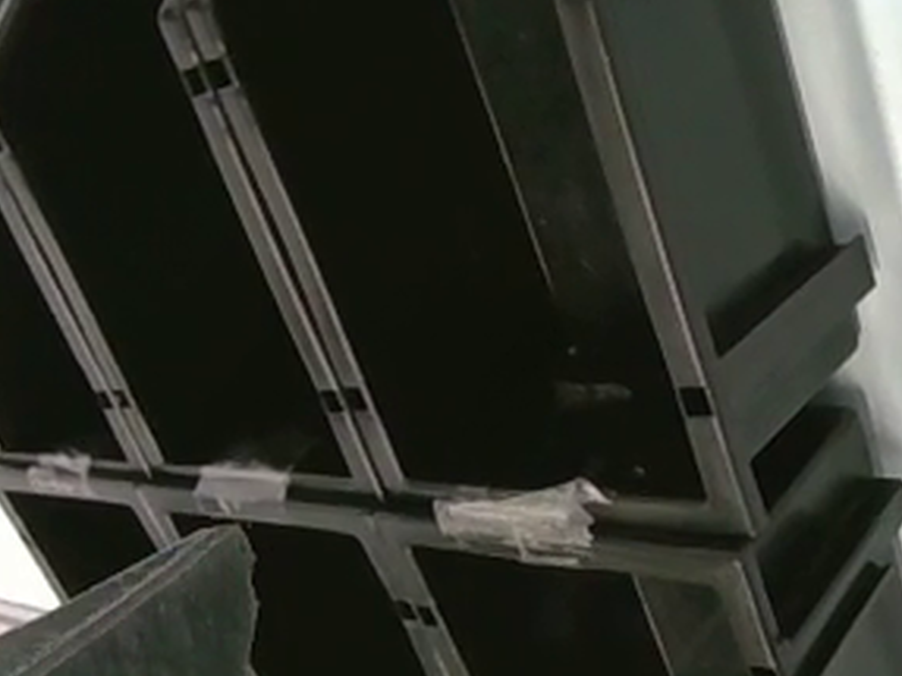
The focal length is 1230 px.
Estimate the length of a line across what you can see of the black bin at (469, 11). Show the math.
True size ≈ 13.1 cm
Edge pixels: (297, 269), (778, 37)
Apparent size = √((778 − 297)² + (269 − 37)²) = 534 px
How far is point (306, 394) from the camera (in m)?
0.430
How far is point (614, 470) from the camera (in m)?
0.296
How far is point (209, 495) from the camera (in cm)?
39.0
